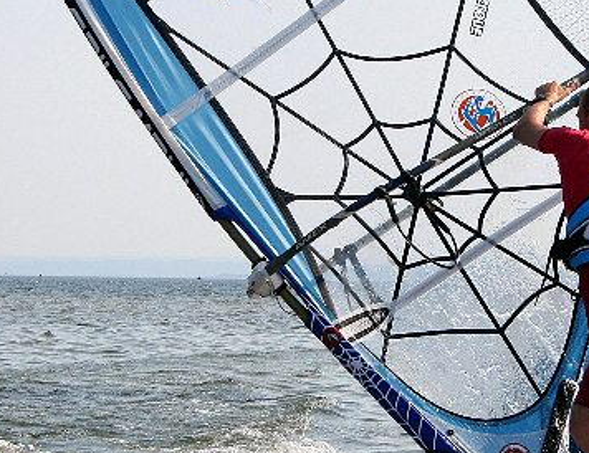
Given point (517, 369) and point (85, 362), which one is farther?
point (85, 362)

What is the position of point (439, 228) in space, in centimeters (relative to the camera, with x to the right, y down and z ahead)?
(61, 1, 1293)

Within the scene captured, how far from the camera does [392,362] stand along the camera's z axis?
12904 millimetres

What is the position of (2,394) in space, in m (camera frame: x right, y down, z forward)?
(-2.66, 1.53, 28.21)

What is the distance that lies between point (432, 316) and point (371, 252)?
1.23 ft

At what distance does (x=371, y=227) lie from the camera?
1290cm

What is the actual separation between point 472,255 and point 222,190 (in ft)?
4.20

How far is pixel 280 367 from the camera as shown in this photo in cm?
3814

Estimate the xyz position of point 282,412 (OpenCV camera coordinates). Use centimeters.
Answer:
(-11, 159, 2629)

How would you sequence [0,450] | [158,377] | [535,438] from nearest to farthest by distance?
[535,438]
[0,450]
[158,377]

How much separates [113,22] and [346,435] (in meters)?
10.6

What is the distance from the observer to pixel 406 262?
511 inches

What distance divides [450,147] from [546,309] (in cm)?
91

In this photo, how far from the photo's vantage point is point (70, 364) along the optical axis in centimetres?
3804

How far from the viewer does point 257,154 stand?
13007mm

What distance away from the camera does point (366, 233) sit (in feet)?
42.4

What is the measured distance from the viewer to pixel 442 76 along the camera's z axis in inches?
512

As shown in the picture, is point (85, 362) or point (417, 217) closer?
point (417, 217)

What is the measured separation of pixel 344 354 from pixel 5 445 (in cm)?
793

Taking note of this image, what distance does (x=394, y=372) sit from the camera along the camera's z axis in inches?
506

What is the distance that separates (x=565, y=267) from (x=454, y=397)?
88cm

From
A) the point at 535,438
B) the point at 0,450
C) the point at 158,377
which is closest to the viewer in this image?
the point at 535,438

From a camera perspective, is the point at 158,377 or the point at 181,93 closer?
the point at 181,93
